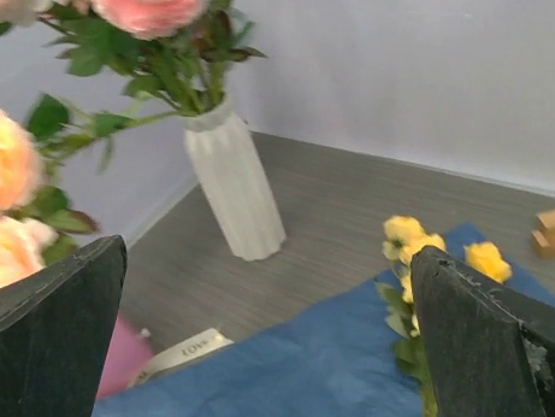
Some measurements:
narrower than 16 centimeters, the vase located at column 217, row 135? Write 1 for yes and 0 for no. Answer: 1
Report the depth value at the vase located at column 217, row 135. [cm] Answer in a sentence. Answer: The vase located at column 217, row 135 appears at a camera distance of 60.7 centimeters.
